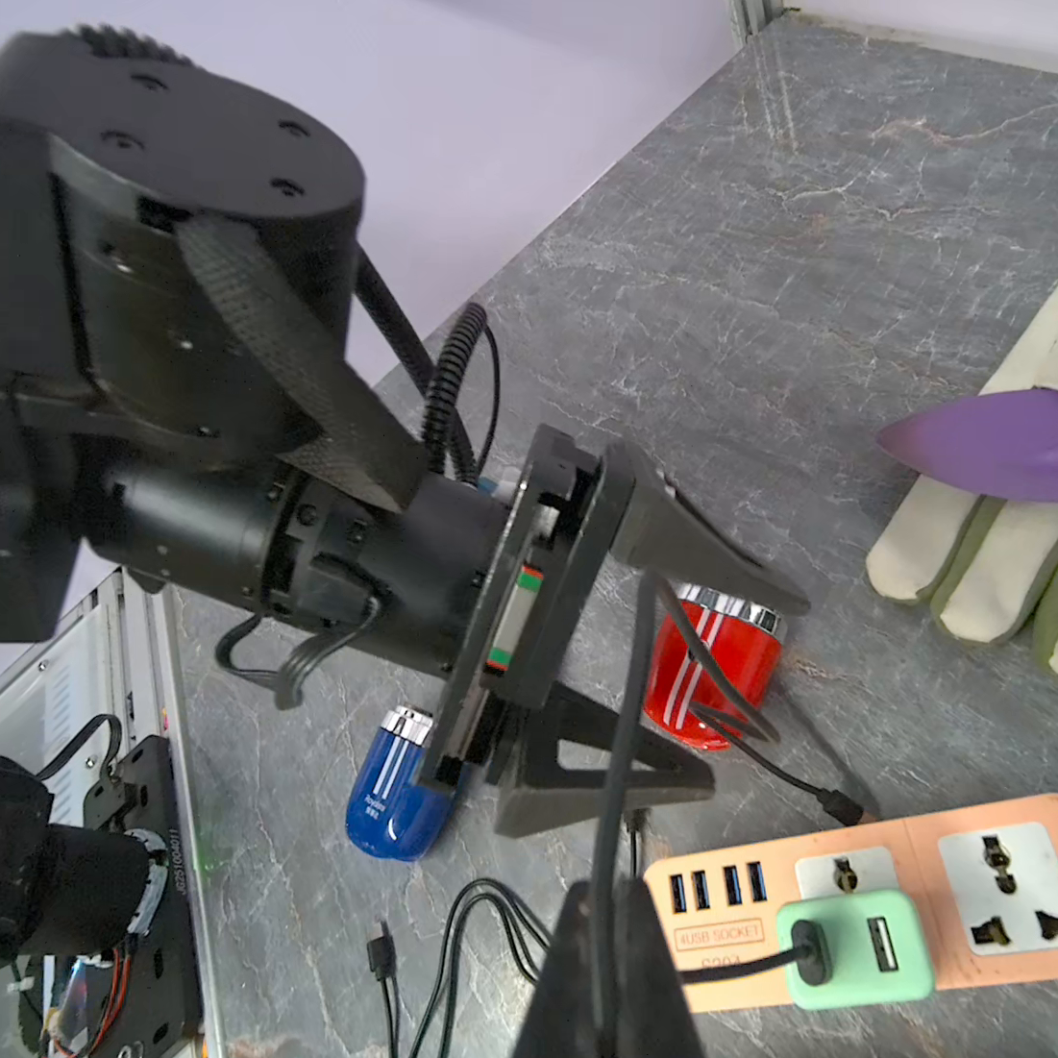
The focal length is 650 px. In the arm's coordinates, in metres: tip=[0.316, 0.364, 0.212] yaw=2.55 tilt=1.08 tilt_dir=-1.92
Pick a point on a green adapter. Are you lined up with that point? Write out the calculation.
Green adapter: at (877, 965)
Spot straight below the gripper: (810, 968)
Gap right in the image ≈ 0.029 m
Gap up in the image ≈ -0.001 m
Image right, in the arm's axes = (cos(yaw), sin(yaw)) = (cos(2.55), sin(2.55)) = (-0.830, 0.558)
Image up, in the arm's axes = (-sin(yaw), cos(yaw)) = (-0.558, -0.830)
Move = gap right × image right + gap up × image up = 0.029 × (-0.830, 0.558) + (-0.001) × (-0.558, -0.830) = (-0.024, 0.017) m
Target = tip + move = (0.316, 0.364) + (-0.024, 0.017) = (0.292, 0.381) m
Distance to move = √((-0.024)² + 0.017²) = 0.029 m
Lined up (within 0.02 m)? 0.029 ≥ 0.02, so no
